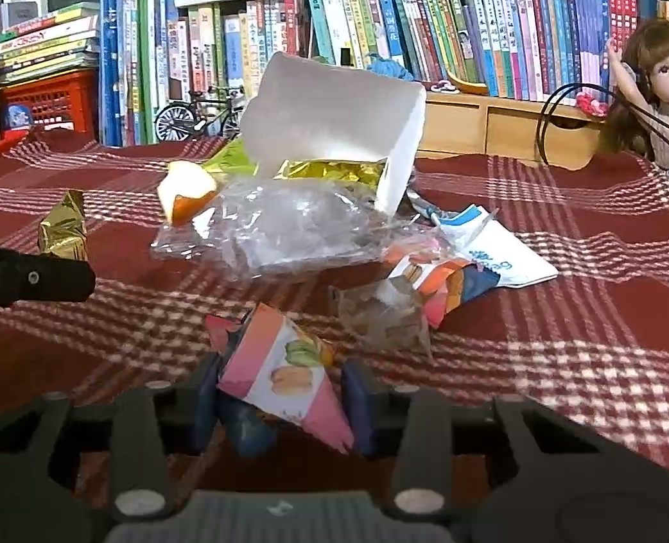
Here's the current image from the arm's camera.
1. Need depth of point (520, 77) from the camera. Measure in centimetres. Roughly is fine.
Maybe 58 centimetres.
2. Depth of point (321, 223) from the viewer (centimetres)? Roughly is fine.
27 centimetres from the camera.
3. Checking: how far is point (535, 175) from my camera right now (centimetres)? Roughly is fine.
Point (535, 175) sits about 53 centimetres away.
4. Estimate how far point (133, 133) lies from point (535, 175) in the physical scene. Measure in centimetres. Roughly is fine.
Roughly 61 centimetres in a straight line.
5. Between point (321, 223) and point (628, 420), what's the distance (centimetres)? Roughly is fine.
I get 19 centimetres.
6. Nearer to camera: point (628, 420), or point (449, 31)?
It's point (628, 420).
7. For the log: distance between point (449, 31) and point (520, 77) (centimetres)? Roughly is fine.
About 13 centimetres apart.
